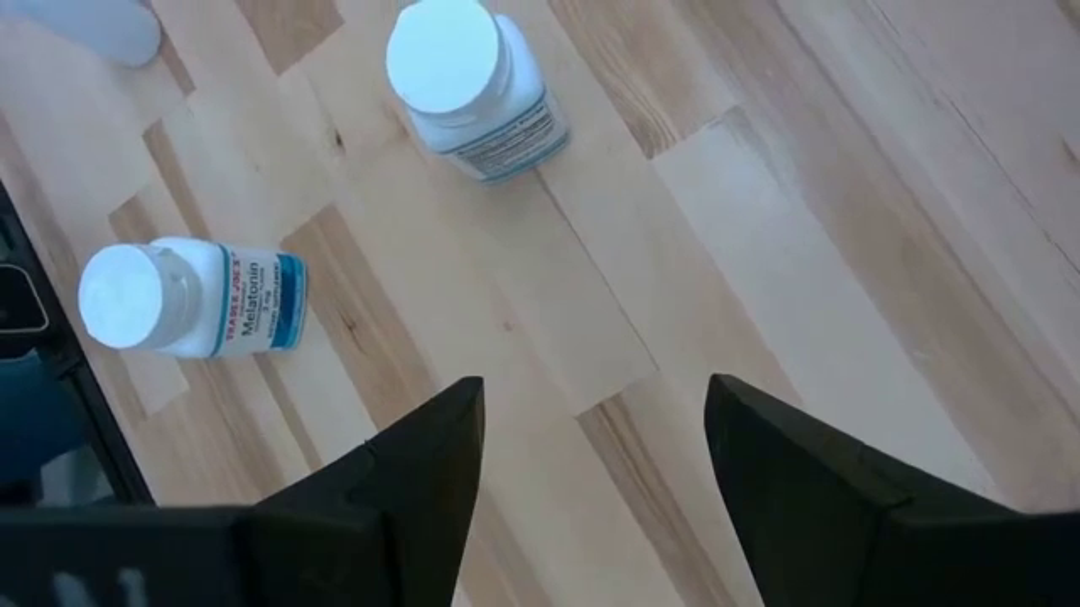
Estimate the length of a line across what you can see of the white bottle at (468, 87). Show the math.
Physical span ≈ 4.7 cm
Edge pixels: (411, 116), (531, 56)
Span in pixels = sqrt((531 - 411)^2 + (116 - 56)^2) = 134 px
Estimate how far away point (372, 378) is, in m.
0.271
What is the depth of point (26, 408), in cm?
31.5
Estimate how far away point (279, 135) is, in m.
0.283
